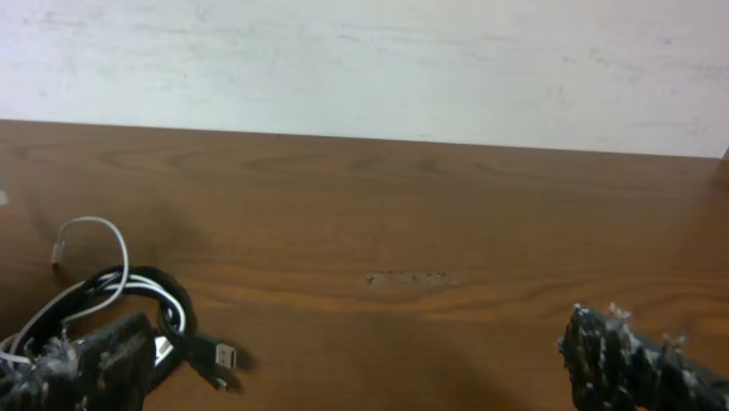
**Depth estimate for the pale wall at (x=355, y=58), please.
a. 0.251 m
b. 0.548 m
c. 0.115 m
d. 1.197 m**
b.

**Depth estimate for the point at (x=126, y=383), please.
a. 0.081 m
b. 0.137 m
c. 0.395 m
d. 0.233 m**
a.

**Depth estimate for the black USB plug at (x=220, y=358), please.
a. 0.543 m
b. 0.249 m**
b.

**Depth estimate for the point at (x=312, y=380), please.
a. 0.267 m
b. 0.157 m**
a.

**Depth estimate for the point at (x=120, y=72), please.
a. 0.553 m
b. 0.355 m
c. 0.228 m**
a.

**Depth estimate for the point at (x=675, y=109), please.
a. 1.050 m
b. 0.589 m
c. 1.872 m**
b.

